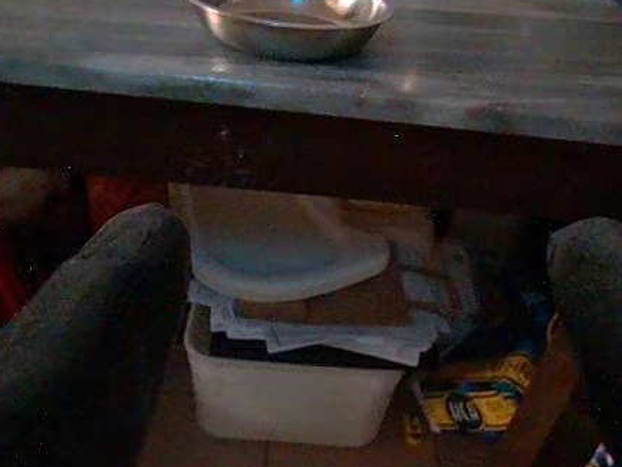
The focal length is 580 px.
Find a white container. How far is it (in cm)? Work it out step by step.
Position in the image: (249, 400)
Opposite edges: (190, 365), (380, 426)
Span in pixels = √((380 - 190)² + (426 - 365)²) = 200 px
Real span ≈ 30.3 cm
Depth = focal length · real span / span in pixels = 580 · 30.3 / 200 = 87.9 cm
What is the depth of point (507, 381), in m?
0.813
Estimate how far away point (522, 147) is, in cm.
37.8
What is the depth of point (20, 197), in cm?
91.8
